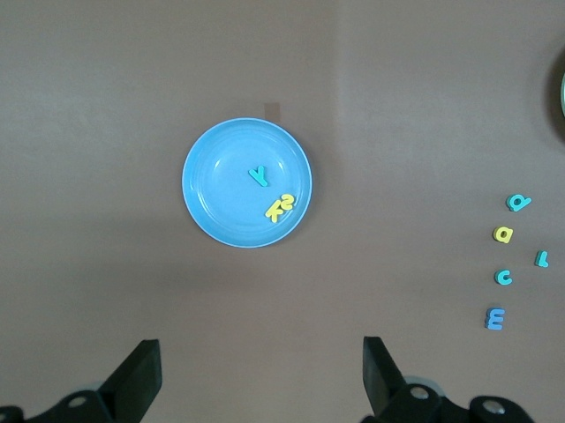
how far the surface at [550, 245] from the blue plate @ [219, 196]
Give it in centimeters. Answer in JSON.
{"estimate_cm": 54.5}

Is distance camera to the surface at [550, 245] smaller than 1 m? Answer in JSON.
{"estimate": true}

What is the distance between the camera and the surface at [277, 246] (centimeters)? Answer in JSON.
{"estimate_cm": 55.8}

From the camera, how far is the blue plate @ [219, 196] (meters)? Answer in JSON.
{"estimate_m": 0.544}

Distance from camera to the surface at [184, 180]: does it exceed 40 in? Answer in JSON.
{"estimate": false}

